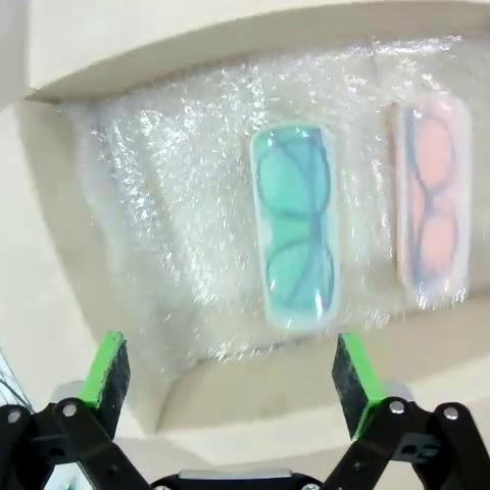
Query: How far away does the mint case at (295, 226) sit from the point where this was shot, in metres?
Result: ~0.26 m
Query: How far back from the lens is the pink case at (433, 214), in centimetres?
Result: ~26 cm
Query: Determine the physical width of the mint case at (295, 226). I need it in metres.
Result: ~0.05 m
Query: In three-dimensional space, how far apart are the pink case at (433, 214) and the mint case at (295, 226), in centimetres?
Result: ~11 cm
